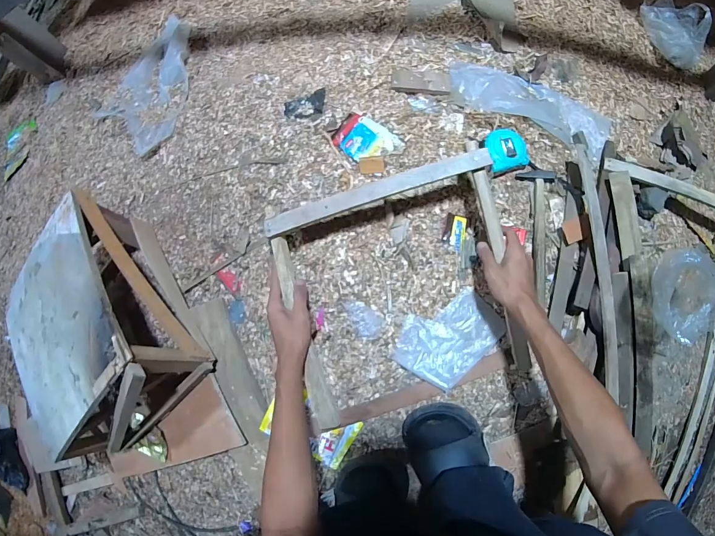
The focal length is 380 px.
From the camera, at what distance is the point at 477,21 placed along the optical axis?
24.05 inches

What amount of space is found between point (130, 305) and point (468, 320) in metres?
0.646

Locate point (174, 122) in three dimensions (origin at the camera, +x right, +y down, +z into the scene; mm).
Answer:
(-388, -292, 678)

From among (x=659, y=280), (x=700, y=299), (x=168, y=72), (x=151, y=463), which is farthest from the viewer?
(x=168, y=72)

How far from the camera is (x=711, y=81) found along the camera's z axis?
19.44 inches

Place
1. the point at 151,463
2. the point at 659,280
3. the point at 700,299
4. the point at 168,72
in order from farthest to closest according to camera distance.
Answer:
1. the point at 168,72
2. the point at 151,463
3. the point at 700,299
4. the point at 659,280

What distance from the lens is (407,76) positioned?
0.638 metres

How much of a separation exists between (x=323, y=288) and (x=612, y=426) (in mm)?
460

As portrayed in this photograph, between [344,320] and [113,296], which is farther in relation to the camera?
[113,296]

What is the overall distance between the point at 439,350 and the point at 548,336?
0.668 feet

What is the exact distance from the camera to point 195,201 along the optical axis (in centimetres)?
66.7

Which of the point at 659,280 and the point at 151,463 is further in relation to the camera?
the point at 151,463

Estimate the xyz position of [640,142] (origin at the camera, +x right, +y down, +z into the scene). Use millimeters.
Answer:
(569, -258, 580)

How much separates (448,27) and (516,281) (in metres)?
0.524

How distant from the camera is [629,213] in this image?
0.513 metres

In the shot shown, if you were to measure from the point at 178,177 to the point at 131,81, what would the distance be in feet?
1.157

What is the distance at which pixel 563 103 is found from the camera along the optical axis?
61.6cm

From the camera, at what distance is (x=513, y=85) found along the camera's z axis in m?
0.622

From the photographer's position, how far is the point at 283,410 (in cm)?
44.5

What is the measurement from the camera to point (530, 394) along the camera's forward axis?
55.9cm

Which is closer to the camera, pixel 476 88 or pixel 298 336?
pixel 298 336

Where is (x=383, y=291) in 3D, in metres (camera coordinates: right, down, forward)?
(0.041, 0.038, 0.606)

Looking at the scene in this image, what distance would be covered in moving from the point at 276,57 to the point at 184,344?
57.1cm
